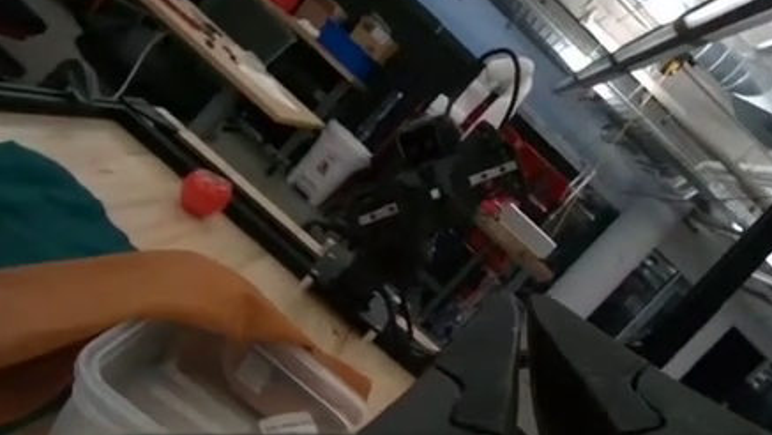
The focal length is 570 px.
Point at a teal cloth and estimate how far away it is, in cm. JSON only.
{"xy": [48, 221], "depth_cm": 43.9}
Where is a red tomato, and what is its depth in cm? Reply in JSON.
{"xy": [205, 191], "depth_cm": 65.3}
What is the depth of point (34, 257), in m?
0.40
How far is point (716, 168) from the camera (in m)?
4.60
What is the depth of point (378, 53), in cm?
424.0
